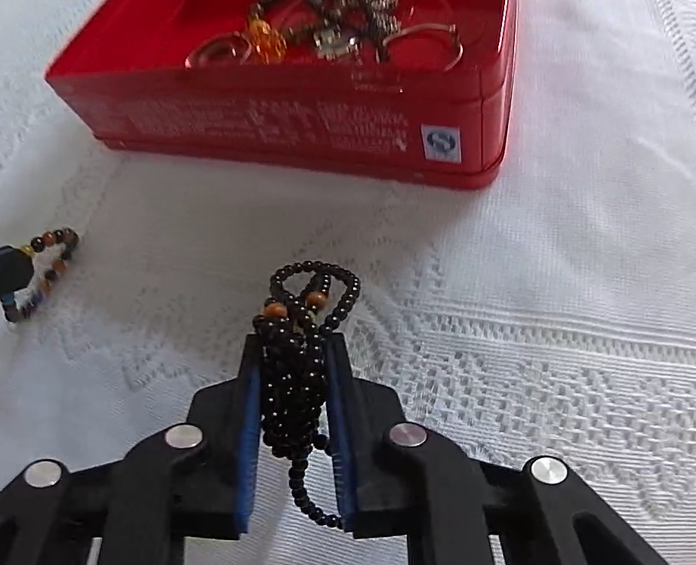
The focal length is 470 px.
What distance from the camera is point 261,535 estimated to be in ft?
0.505

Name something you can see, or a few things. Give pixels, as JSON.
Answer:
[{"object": "bracelet", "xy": [53, 244]}, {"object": "bunched black bead necklace", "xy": [295, 377]}]

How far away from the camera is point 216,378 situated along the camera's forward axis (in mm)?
184

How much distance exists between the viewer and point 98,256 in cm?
22.8

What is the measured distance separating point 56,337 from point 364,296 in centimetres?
16.6

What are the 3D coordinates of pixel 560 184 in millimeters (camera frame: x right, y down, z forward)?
(93, -39, 182)

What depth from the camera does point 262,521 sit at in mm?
156

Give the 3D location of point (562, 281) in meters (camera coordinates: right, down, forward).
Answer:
(0.083, 0.002, 0.167)

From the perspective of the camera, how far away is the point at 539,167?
0.615ft

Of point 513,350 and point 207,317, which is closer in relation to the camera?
point 513,350

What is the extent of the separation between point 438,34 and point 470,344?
0.174 meters

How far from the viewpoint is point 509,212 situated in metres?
0.183

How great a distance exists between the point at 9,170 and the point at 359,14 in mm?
297

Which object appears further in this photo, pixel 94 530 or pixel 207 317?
pixel 207 317

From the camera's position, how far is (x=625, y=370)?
0.484 ft

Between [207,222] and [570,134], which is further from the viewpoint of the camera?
[207,222]

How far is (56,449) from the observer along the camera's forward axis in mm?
186

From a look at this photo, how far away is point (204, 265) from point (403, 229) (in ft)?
0.302
